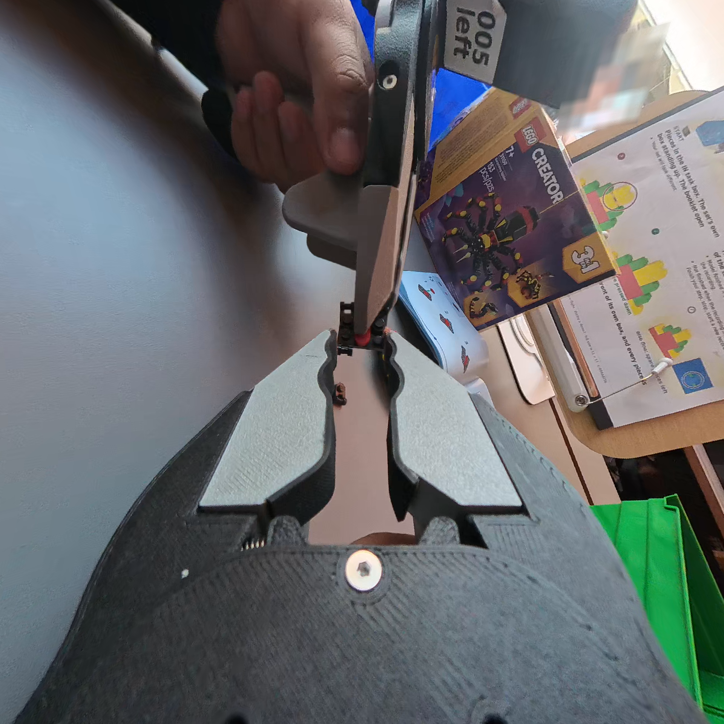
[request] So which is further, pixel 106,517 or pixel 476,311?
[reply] Pixel 476,311.
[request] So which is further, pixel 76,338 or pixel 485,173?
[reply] Pixel 485,173.
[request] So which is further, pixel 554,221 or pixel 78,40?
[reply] Pixel 554,221.
